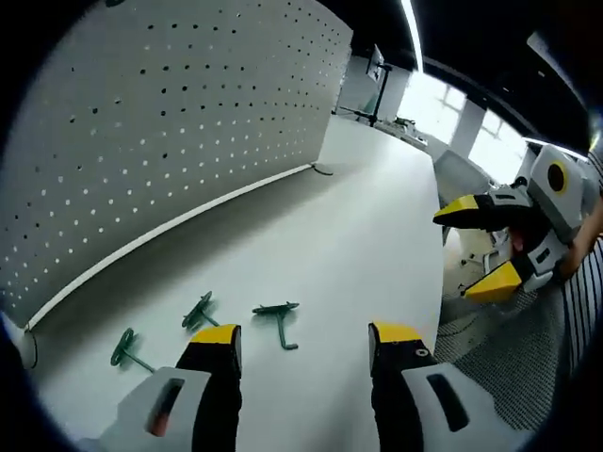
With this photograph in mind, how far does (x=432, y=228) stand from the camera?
39.2 centimetres

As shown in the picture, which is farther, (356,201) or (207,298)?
(356,201)

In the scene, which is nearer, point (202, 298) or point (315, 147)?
point (202, 298)

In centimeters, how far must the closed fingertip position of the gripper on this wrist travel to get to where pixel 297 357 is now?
6.9

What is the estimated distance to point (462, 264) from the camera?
5.238 ft

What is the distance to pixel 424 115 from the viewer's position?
12.117 ft

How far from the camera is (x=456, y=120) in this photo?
10.807ft

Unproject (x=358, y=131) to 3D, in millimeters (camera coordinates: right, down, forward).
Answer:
(360, -657, 1147)

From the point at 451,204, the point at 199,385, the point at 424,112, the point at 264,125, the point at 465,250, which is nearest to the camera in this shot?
the point at 199,385

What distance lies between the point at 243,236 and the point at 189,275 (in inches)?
3.47

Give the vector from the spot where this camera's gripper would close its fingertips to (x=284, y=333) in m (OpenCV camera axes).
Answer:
(-0.015, 0.045, 0.046)

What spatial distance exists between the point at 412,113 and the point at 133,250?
558.0 centimetres

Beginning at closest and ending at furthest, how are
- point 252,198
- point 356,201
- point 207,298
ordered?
point 207,298 < point 252,198 < point 356,201

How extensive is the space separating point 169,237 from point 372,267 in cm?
27.7

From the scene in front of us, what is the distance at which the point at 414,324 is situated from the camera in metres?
0.200

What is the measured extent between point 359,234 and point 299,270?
130mm

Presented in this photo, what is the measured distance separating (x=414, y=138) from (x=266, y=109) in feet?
10.397

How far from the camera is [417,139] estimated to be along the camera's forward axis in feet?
8.406

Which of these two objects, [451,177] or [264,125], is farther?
[451,177]

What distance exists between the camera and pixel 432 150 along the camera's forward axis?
395.9 cm

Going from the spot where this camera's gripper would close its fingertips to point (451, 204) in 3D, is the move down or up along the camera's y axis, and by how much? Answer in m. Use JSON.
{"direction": "up", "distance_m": 0.075}

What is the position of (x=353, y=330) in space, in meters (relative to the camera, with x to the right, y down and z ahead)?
(0.053, 0.103, 0.185)

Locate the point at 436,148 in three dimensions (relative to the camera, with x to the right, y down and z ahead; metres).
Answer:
(3.378, -2.122, 3.890)

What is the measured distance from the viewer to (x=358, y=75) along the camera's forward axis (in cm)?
352.2

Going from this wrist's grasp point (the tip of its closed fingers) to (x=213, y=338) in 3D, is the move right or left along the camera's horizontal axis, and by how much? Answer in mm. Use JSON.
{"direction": "left", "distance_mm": 43}

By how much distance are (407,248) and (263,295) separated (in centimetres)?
25.4

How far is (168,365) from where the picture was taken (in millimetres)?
114
